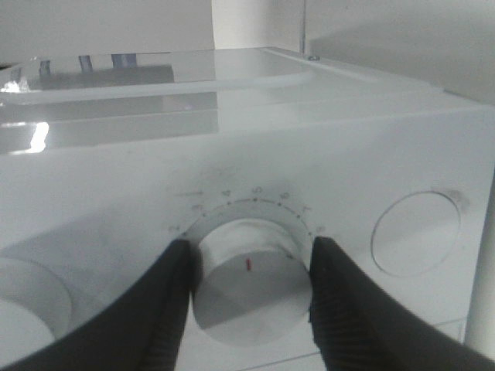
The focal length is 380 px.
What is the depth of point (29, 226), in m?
0.108
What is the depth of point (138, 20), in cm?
87.5
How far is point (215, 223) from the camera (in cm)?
11.9
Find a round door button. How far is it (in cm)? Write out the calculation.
Position in the image: (413, 234)
Edge pixels: (379, 266), (452, 201)
Size in the image = √((452 − 379)² + (266 − 201)²) = 98 px
Real size ≈ 3.5 cm
Distance = focal length × real size / size in the image = 380 × 3.5 / 98 = 13.6 cm
